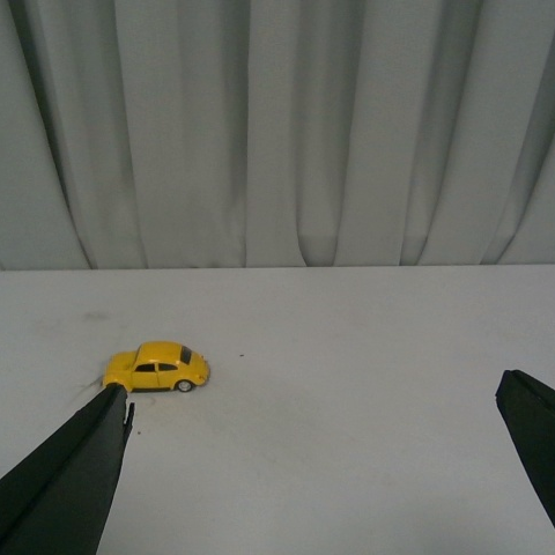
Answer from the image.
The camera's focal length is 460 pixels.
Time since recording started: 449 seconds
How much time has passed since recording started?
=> 449 seconds
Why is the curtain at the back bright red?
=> It isn't red; it's grey.
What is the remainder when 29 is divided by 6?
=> 5
Is the gap between the fingertips and the car located at (156, 367) smaller than 500 mm?
=> Yes.
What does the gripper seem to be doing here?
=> It seems to be getting ready to pick up a small toy from the table.
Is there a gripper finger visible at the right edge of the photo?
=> Yes, a dark gripper finger shows at the right edge.
